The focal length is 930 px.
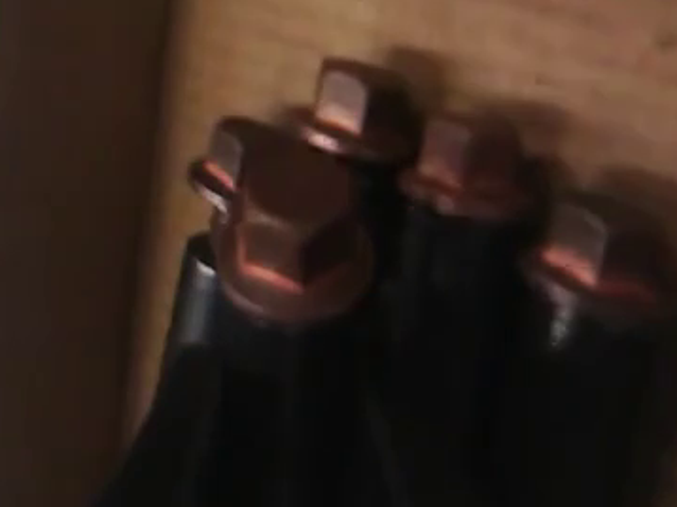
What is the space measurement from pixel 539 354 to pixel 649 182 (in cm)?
2.5

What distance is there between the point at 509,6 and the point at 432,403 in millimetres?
53

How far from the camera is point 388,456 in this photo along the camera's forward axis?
0.10 metres

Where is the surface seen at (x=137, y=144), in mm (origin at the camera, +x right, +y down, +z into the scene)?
(-36, -19, 163)

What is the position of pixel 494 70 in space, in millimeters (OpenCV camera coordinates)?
(21, -25, 126)

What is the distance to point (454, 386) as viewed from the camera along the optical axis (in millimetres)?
123

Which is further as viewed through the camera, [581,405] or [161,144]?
[161,144]

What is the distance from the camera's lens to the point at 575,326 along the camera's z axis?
0.11 m

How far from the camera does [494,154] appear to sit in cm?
12.3

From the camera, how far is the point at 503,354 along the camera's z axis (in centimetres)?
12.2

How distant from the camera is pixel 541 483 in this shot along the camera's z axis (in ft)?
0.38

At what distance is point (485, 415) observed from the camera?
12.4cm

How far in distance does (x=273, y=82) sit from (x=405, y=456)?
0.234 feet

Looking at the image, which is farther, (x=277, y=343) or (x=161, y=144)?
(x=161, y=144)

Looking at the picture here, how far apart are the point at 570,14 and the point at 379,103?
2.9 centimetres

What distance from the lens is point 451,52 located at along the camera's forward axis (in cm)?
12.9

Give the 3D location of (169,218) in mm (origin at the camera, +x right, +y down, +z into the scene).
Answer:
(-30, -6, 165)

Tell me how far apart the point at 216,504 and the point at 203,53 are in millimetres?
79

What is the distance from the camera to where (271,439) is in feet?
0.37
